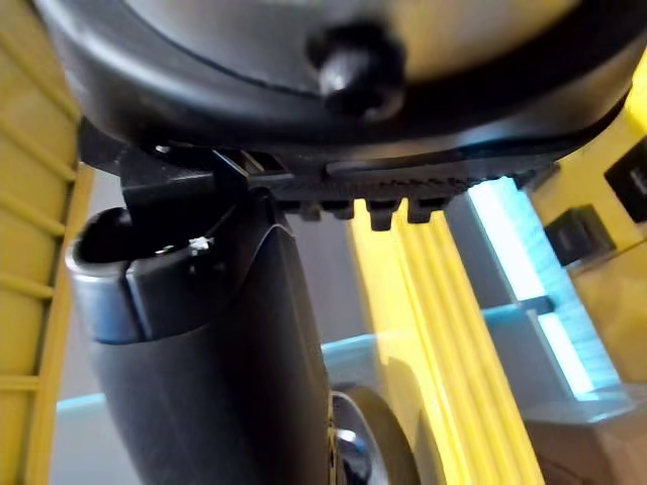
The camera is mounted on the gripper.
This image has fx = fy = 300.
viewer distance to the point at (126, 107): 0.06 metres
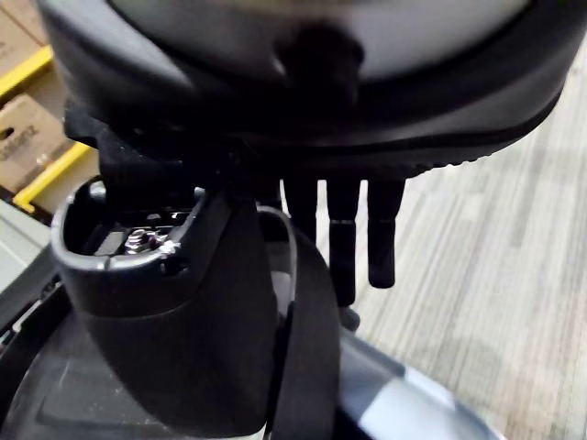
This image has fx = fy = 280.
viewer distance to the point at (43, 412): 0.14 metres
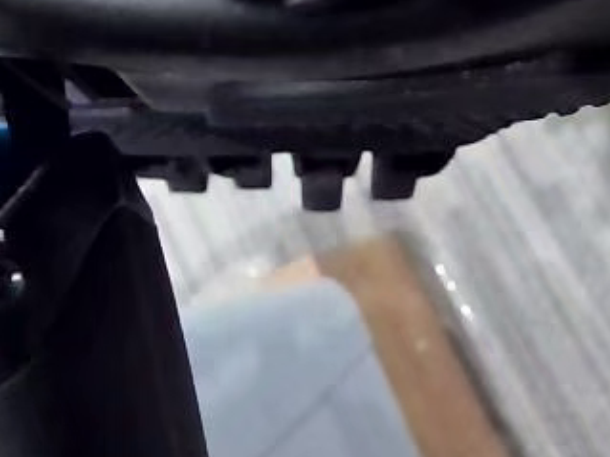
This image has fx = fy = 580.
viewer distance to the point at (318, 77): 0.06 metres
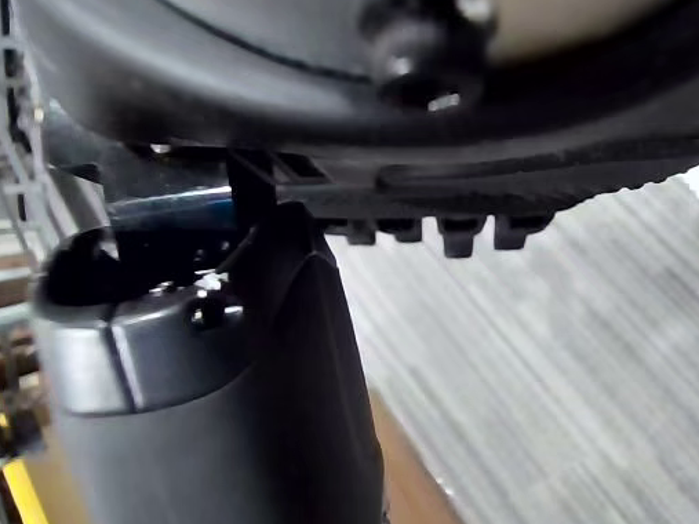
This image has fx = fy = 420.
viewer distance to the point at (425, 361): 0.99 metres
